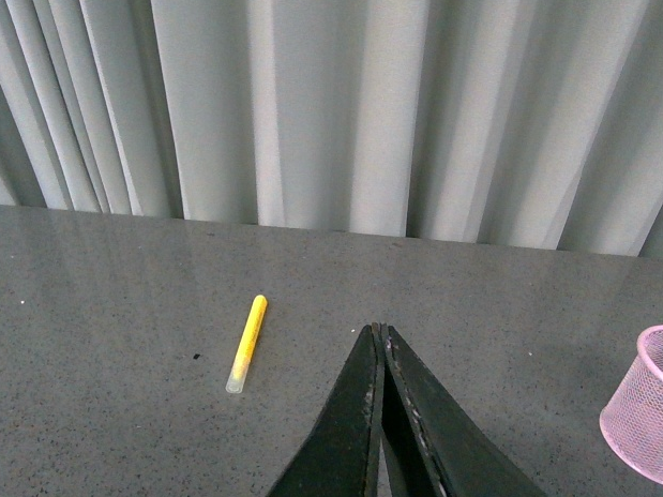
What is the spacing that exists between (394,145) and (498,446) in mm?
387

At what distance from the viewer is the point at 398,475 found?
0.077 meters

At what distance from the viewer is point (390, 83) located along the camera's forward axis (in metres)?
0.546

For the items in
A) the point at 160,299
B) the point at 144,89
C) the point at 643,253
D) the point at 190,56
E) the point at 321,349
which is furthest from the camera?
the point at 643,253

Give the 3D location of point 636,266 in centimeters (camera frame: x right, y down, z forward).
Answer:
(45.4, 2.6, 62.9)

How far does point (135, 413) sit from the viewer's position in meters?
0.371

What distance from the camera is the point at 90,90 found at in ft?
1.873

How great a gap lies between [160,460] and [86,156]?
19.21 inches

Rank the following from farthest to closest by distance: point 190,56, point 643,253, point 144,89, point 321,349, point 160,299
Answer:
point 643,253, point 144,89, point 190,56, point 160,299, point 321,349

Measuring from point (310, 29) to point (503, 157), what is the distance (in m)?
0.320

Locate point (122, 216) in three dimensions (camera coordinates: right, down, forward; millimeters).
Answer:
(-333, -50, 680)

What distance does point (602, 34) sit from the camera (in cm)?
49.1

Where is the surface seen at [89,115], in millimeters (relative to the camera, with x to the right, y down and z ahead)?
(-335, -184, 589)

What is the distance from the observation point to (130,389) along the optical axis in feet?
1.289

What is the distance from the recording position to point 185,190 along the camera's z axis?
2.136 ft

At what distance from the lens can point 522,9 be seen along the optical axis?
1.604 ft

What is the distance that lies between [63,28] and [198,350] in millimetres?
431

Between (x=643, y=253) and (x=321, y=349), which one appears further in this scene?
(x=643, y=253)

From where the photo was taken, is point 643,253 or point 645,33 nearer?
point 645,33

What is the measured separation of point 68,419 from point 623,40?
68.9cm

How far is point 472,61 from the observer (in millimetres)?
528

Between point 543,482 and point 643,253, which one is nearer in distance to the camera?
point 543,482

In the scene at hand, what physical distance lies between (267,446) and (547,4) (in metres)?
0.572
